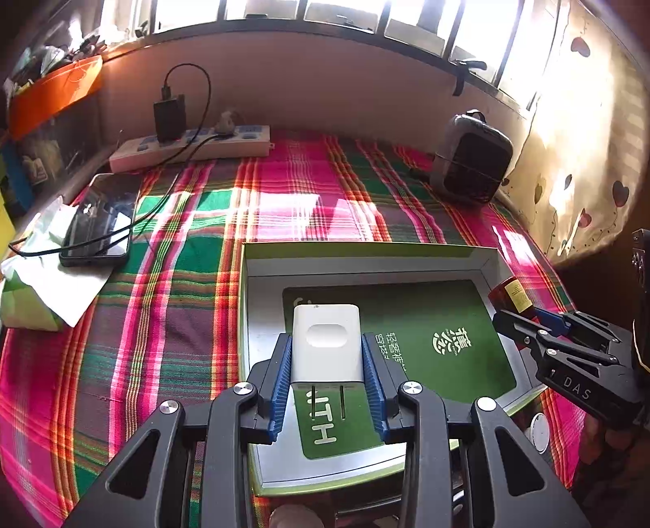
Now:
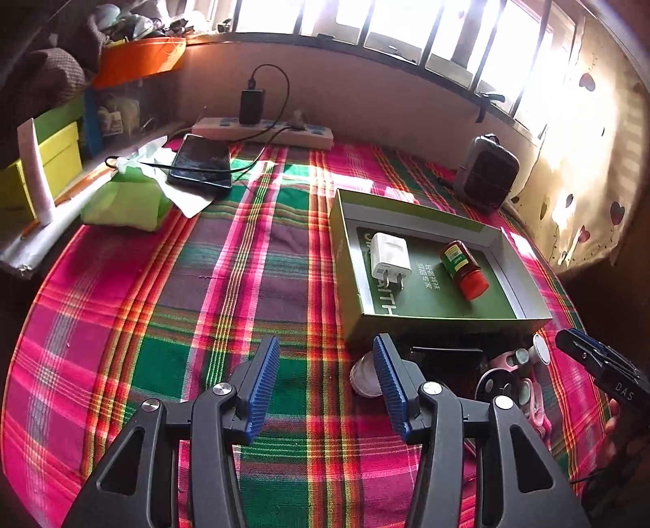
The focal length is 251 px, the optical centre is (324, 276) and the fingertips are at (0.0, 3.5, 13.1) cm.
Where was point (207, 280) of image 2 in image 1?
[107, 403]
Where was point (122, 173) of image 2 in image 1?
[9, 280]
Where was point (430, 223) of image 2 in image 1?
[394, 261]
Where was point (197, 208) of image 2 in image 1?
[87, 302]
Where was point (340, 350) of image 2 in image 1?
[256, 496]
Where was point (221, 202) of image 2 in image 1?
[118, 277]
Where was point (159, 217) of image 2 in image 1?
[55, 318]
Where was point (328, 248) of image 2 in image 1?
[236, 339]
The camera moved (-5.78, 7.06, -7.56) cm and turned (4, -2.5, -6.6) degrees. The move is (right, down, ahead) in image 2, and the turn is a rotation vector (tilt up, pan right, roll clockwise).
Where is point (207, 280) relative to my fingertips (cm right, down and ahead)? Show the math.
In image 1: (107, 403)
Lens distortion: too large to triangulate
Depth by eye ≈ 17.8 cm
Right of the camera ≈ -9.0 cm
Down from the camera ≈ 0.3 cm
Offset = (right, down, depth) - fingertips = (-9.0, 0.3, 17.8) - (0.0, 3.5, 13.1) = (-9.0, -3.2, 4.7) cm
Would closing now pinch that exact spot? no
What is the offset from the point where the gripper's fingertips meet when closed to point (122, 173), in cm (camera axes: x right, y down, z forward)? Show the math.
In image 1: (9, 280)
Lens distortion: too large to triangulate
Depth by eye ≈ 15.2 cm
Right of the camera ≈ -17.6 cm
Down from the camera ≈ -9.0 cm
Offset = (right, down, depth) - fingertips = (-17.6, -9.0, 15.2) - (0.0, 3.5, 13.1) = (-17.6, -12.5, 2.1) cm
Would closing now pinch that exact spot? no
